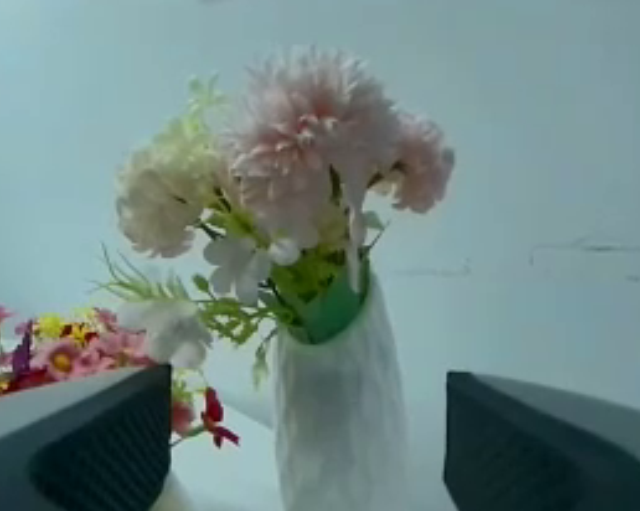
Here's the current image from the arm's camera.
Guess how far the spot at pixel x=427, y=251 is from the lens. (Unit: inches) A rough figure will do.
12 inches
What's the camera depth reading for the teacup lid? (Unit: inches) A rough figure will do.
not in frame
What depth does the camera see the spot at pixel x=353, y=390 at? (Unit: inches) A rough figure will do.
7 inches
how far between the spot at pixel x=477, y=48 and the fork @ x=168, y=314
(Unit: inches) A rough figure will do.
not in this picture
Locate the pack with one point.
not found
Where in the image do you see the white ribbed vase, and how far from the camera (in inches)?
x=341, y=460, 7 inches
